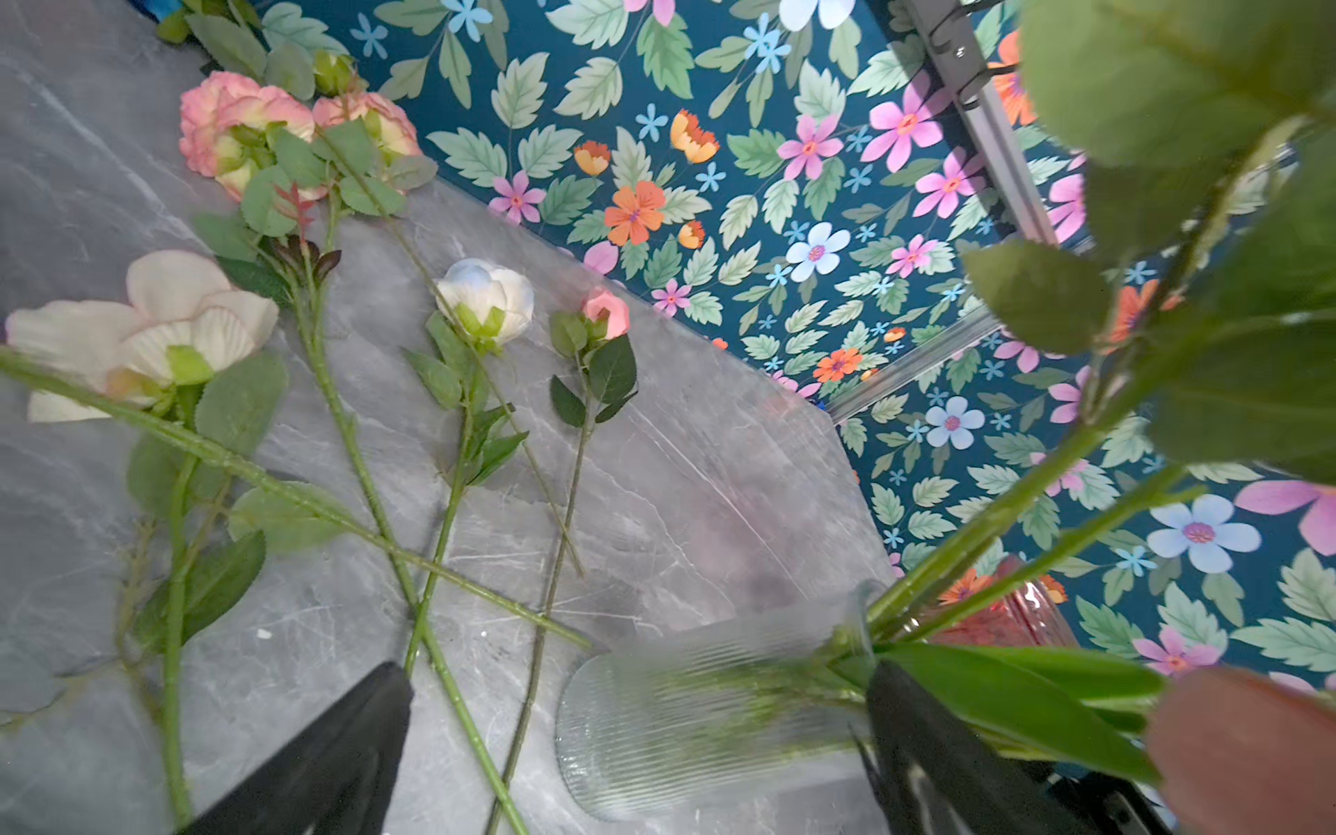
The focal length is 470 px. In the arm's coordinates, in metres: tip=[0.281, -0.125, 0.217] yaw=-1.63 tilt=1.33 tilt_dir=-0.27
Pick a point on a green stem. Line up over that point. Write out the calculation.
Green stem: at (178, 790)
Where the gripper would land: (345, 806)
Offset right in the image ≈ -0.062 m
Offset up in the image ≈ -0.001 m
Image right, in the arm's axes = (cos(yaw), sin(yaw)) = (cos(-1.63), sin(-1.63)) = (-0.059, -0.998)
Image up, in the arm's axes = (-sin(yaw), cos(yaw)) = (0.998, -0.059)
Move = offset right * image right + offset up * image up = -0.062 * (-0.059, -0.998) + (-0.001) * (0.998, -0.059) = (0.003, 0.062) m
Goal = tip + move = (0.281, -0.125) + (0.003, 0.062) = (0.284, -0.063) m
Length of the move = sqrt(0.003^2 + 0.062^2) = 0.062 m
Lined up to begin with (within 0.02 m)? 0.062 >= 0.02, so no
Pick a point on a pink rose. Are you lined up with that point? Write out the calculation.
Pink rose: at (600, 305)
Where the gripper would land: (345, 806)
Offset right in the image ≈ 0.067 m
Offset up in the image ≈ 0.379 m
Image right, in the arm's axes = (cos(yaw), sin(yaw)) = (cos(-1.63), sin(-1.63)) = (-0.059, -0.998)
Image up, in the arm's axes = (-sin(yaw), cos(yaw)) = (0.998, -0.059)
Move = offset right * image right + offset up * image up = 0.067 * (-0.059, -0.998) + 0.379 * (0.998, -0.059) = (0.374, -0.089) m
Goal = tip + move = (0.281, -0.125) + (0.374, -0.089) = (0.655, -0.214) m
Length of the move = sqrt(0.374^2 + (-0.089)^2) = 0.384 m
Lined up (within 0.02 m)? 0.384 >= 0.02, so no
